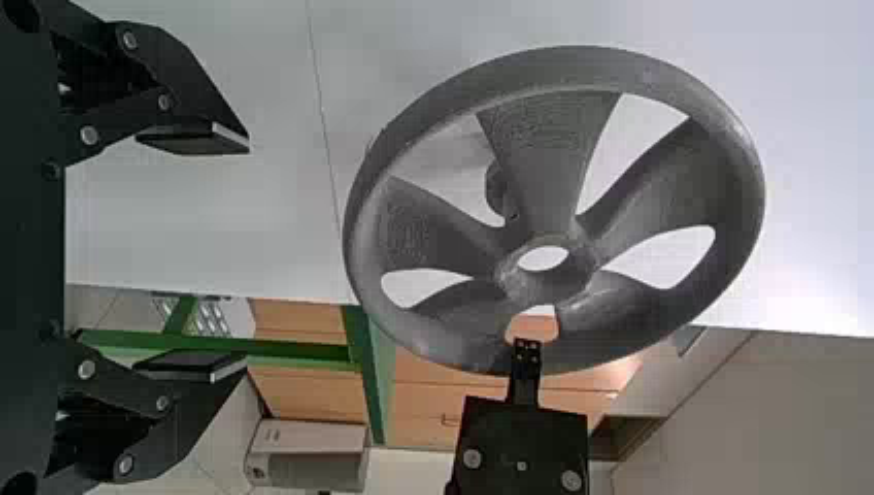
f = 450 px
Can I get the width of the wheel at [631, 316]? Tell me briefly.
Something like 26.8 centimetres.
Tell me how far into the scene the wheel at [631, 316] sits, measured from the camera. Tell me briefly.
Looks like 39.3 centimetres.
